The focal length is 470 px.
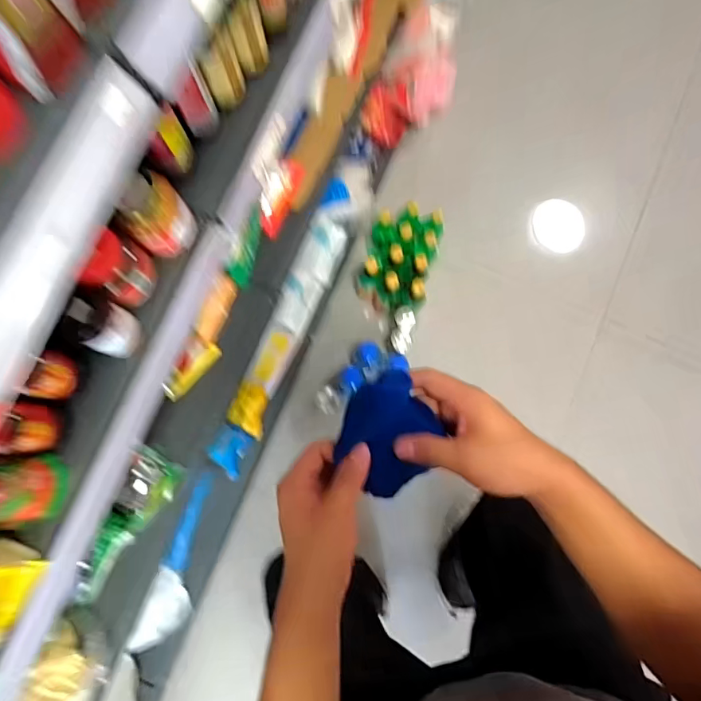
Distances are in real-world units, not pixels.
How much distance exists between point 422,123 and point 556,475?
117.7cm

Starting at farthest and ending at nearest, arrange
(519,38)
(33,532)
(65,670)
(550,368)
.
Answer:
1. (519,38)
2. (550,368)
3. (65,670)
4. (33,532)

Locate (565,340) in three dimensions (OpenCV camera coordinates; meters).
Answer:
(0.560, -0.026, 1.222)

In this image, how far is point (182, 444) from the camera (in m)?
0.872

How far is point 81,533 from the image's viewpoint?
59.4cm

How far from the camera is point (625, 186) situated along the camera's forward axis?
5.467 feet

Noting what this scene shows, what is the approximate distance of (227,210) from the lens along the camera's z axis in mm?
669

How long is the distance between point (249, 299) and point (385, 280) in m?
0.331

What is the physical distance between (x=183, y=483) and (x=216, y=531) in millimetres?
294

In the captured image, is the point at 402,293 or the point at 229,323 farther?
the point at 402,293

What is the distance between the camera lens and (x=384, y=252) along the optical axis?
3.944 feet

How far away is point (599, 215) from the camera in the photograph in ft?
6.071

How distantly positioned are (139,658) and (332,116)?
1218mm

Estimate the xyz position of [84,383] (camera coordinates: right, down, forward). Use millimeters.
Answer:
(-350, 43, 616)

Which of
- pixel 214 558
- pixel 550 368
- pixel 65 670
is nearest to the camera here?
pixel 65 670

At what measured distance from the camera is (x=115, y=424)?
0.616 meters

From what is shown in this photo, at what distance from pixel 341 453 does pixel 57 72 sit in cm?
36.0

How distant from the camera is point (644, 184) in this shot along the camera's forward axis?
1563mm

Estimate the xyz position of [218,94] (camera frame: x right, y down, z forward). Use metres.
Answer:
(-0.177, -0.344, 0.630)

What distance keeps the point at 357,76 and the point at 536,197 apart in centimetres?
141.7

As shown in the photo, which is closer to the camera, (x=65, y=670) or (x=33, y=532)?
(x=33, y=532)

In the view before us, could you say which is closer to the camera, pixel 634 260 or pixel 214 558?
pixel 214 558

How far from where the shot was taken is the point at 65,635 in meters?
0.781
